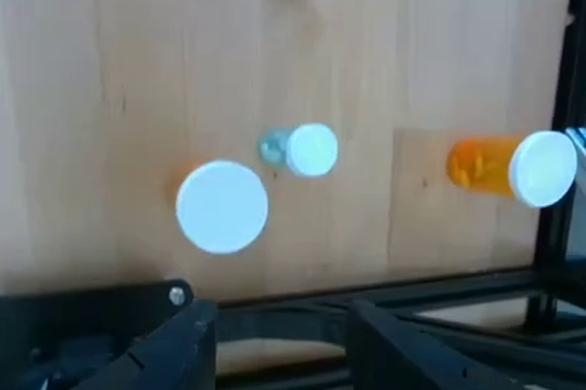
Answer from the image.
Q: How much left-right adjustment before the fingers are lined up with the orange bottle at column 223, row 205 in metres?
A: left by 0.019
